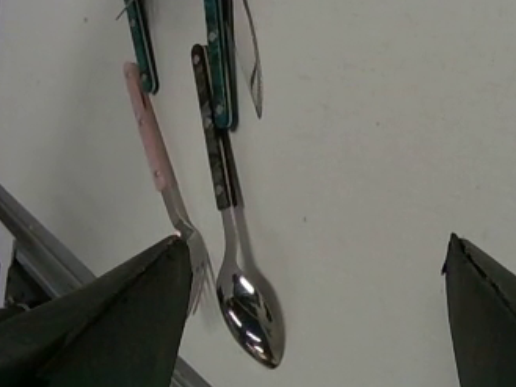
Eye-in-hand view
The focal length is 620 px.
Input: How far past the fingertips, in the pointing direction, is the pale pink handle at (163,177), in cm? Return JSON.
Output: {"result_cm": 19.1}
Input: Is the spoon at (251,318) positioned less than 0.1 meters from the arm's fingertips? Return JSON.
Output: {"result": false}
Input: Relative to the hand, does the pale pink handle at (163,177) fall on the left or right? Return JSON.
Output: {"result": "left"}
